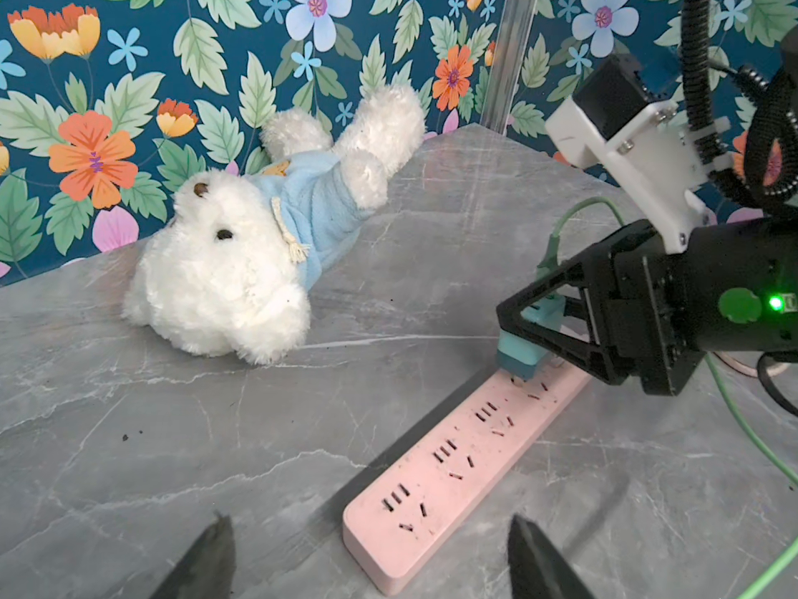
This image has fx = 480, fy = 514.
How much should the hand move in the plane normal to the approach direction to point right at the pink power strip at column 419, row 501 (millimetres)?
right: 22mm / down: 139mm
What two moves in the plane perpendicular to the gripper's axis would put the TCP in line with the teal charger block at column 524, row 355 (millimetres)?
right: 92mm / down: 95mm
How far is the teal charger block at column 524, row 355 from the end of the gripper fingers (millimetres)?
approx. 232mm
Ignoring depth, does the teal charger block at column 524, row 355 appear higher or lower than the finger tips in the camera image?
higher
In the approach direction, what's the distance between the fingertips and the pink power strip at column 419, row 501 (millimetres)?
approx. 123mm
